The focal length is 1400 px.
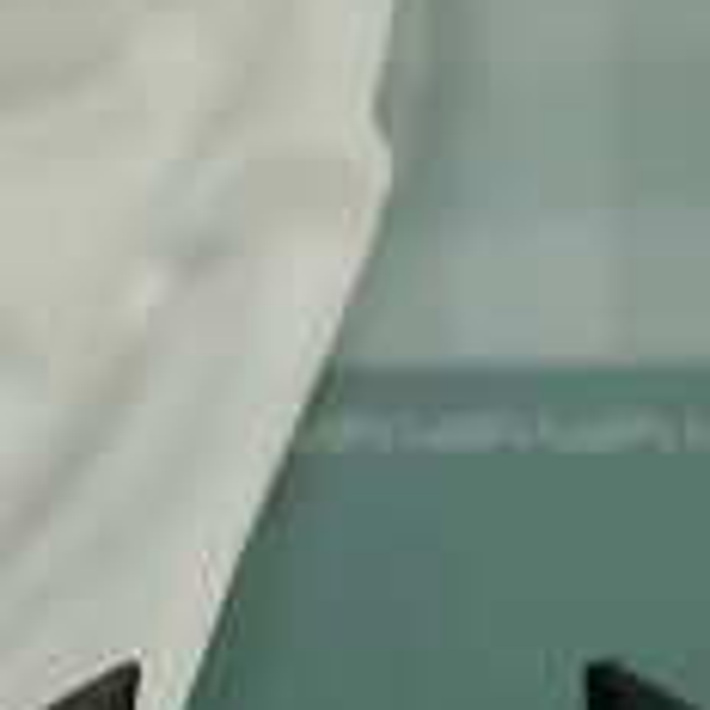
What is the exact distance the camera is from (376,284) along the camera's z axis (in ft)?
1.173

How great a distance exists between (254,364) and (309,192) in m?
0.047

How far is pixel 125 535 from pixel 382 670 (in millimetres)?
79

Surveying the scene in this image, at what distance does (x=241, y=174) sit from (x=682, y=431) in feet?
0.428

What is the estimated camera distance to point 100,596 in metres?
0.383

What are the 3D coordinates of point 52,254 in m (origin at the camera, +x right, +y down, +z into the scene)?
(-0.083, -0.028, 0.387)

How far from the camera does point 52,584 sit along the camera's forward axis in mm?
388

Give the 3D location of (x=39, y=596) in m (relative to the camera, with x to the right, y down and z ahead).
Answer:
(-0.088, 0.068, 0.389)

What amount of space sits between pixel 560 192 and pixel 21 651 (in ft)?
0.642

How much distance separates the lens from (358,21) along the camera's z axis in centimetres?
35.9

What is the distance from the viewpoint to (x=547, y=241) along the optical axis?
34.3 centimetres

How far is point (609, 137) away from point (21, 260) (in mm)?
163

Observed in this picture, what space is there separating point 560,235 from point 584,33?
0.048m

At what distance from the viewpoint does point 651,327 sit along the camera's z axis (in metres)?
0.336

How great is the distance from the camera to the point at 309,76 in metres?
0.362

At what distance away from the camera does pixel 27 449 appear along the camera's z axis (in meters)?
0.388

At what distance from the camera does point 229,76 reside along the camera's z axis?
369 millimetres

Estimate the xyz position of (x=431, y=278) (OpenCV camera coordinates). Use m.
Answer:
(0.019, -0.019, 0.353)
